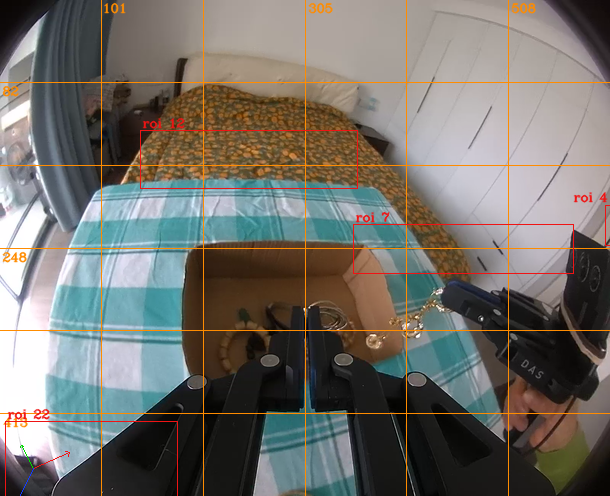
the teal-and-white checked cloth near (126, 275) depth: 13 in
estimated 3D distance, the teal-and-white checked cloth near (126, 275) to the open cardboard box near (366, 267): 17 in
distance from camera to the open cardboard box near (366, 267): 16 in
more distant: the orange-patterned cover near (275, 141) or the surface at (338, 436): The orange-patterned cover near (275, 141)
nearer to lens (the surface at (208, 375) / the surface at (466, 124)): The surface at (208, 375)
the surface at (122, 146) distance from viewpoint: 61 in
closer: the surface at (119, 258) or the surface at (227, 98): The surface at (119, 258)
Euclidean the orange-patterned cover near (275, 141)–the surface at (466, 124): 67 in
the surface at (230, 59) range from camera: 56 in
